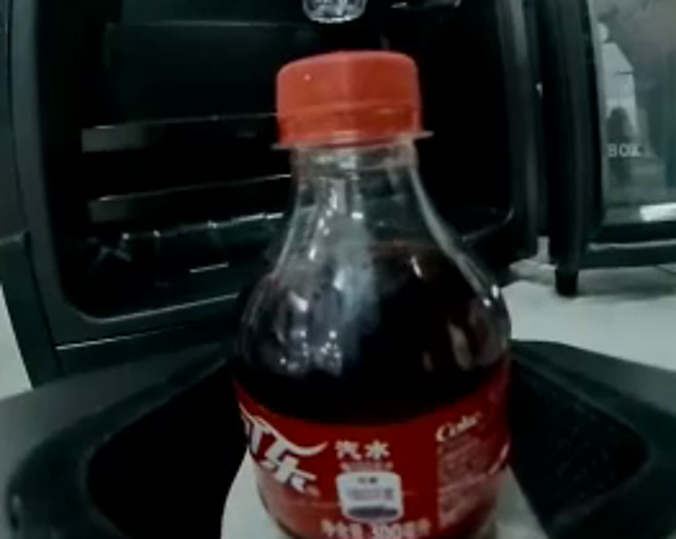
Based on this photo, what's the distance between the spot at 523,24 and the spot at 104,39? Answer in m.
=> 0.375 m.
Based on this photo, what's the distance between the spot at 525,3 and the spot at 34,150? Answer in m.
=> 0.367 m.
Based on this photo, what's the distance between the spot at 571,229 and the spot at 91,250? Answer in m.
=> 0.333 m.
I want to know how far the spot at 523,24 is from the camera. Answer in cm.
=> 25.7 cm.
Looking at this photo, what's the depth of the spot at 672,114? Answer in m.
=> 0.306 m.
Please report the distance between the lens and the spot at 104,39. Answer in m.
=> 0.276 m.
